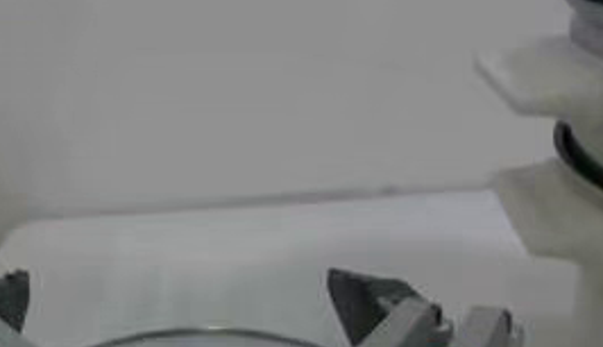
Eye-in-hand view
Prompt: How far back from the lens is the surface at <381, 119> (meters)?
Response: ~0.699 m

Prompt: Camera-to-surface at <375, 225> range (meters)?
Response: ~0.653 m

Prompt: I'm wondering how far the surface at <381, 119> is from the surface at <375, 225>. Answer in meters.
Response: ~0.104 m

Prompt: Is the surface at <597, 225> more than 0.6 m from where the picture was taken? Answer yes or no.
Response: no

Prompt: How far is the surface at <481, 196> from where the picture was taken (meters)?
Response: ~0.699 m

